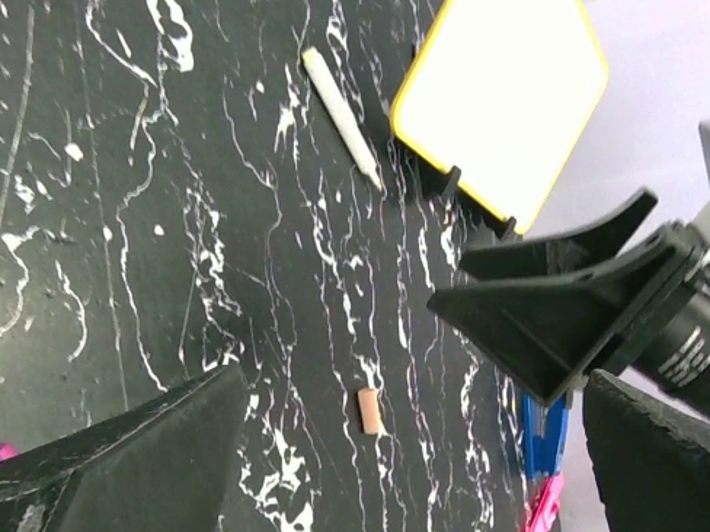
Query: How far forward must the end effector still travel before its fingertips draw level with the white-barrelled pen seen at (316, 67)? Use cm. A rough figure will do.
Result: 30 centimetres
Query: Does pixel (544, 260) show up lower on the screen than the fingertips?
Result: no
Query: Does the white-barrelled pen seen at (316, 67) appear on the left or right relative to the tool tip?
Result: left
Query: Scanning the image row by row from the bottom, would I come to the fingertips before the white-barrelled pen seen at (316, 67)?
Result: yes
